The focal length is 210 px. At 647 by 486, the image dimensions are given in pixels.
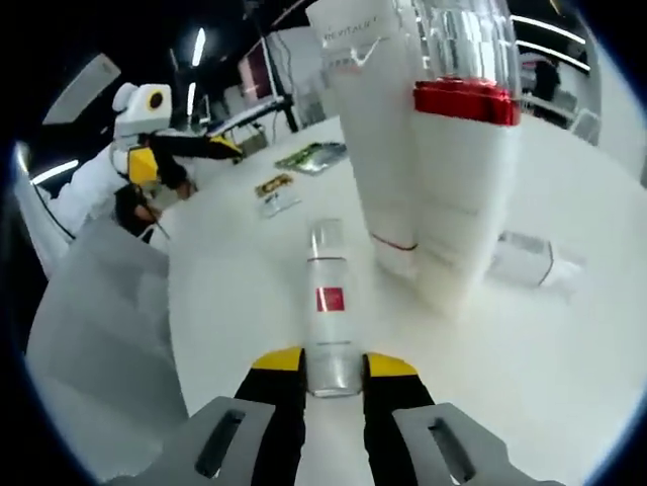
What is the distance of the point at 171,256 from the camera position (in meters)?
0.297

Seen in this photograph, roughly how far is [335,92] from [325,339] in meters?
0.125

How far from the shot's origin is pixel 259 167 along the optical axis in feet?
1.488

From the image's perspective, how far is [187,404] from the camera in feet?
0.381

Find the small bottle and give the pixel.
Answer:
[329, 304]

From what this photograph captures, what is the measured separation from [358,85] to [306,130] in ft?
2.099

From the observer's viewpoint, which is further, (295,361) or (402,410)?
(295,361)

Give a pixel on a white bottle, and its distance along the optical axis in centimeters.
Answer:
(369,122), 8.7 centimeters

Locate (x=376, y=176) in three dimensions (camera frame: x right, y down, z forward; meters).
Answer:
(0.022, -0.041, 0.109)

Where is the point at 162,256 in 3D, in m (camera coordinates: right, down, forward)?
(-0.336, 0.008, 0.313)

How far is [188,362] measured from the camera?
147 mm

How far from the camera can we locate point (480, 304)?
12.4cm

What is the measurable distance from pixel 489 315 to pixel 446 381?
55 millimetres

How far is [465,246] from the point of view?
86 mm

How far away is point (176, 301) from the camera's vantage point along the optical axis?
212 millimetres

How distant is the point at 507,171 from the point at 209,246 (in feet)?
1.077

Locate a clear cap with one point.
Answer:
[467,43]

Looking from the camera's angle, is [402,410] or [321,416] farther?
[321,416]

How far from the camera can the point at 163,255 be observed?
0.313 meters
